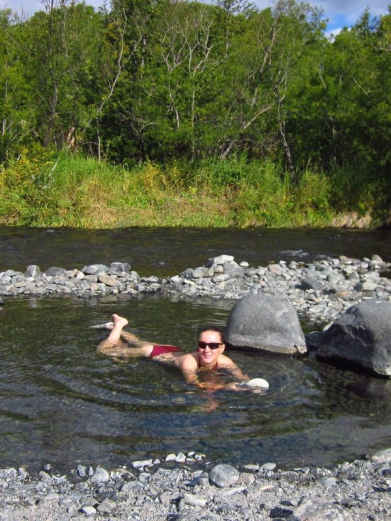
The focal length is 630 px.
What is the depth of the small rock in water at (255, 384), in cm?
740.6
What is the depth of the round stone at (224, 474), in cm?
505.1
